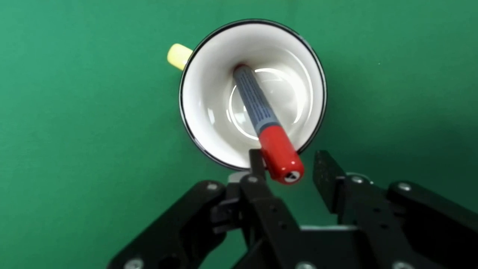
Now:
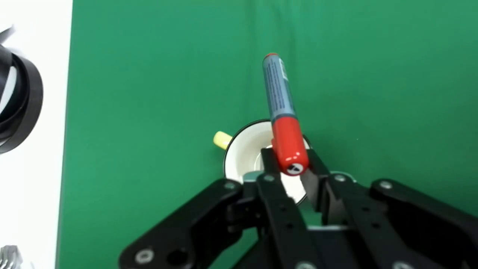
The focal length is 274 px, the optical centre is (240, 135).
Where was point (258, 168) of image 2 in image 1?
[234, 102]
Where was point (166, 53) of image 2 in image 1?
out of view
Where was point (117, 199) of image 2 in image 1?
[49, 142]
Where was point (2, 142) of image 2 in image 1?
out of view
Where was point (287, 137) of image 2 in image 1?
moved
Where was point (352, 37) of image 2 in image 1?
out of view
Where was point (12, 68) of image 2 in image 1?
out of view
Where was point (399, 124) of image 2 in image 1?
[440, 45]
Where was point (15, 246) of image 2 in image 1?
out of view
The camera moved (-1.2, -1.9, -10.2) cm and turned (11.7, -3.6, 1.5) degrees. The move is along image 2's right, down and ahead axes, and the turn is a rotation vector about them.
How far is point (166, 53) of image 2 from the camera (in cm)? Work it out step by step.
Match in image 1: out of view, so can't triangulate
Depth: about 44.5 cm
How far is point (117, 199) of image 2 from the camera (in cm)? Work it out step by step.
Match in image 1: (49, 142)
Lens distortion: small
Without the rotation = (49, 142) rotated by (-11.7, 3.6, -1.5) degrees = (70, 202)
Disparity in x = 70 - 117 = -47 px
Pixels from centre = 70 - 240 = -170 px
Depth = (focal length * move right - pixels from centre * move ahead) / disparity = (274 * (-1.2) - (-170) * (-10.2)) / (-47) = (-328.8 - 1734) / (-47) = -2062.8 / (-47) = 43.9 cm
